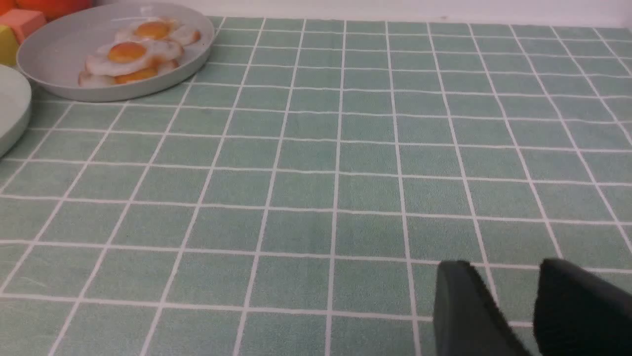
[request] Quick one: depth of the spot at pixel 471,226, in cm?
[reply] 30.6
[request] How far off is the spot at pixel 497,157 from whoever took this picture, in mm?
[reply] 359
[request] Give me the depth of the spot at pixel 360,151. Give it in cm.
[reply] 36.3
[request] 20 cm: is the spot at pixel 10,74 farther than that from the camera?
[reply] Yes
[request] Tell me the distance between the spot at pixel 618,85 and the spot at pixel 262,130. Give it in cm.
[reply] 34.8
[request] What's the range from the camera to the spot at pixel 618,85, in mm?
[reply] 439
